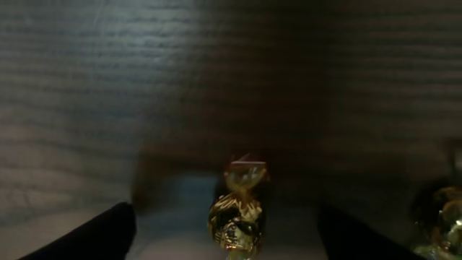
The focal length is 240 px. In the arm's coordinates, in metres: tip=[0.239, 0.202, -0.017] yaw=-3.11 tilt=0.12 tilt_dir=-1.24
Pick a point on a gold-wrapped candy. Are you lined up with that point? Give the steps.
Gold-wrapped candy: pixel (236, 216)
Spot straight below the gripper: (230, 204)
Gap right in the picture ≈ 0.003 m
Gap up in the picture ≈ 0.000 m
Picture right, in the arm's axes = (cos(yaw), sin(yaw)) = (cos(-3.11), sin(-3.11)) = (-1.000, -0.032)
Picture up, in the arm's axes = (-sin(yaw), cos(yaw)) = (0.032, -1.000)
Move = gap right * picture right + gap up * picture up = 0.003 * (-1.000, -0.032) + 0.000 * (0.032, -1.000) = (-0.003, 0.000) m
Target = tip + move = (0.239, 0.202) + (-0.003, 0.000) = (0.236, 0.202) m
Distance to move = sqrt((-0.003)^2 + 0.000^2) = 0.003 m
Lined up (within 0.02 m)? 0.003 < 0.02, so yes
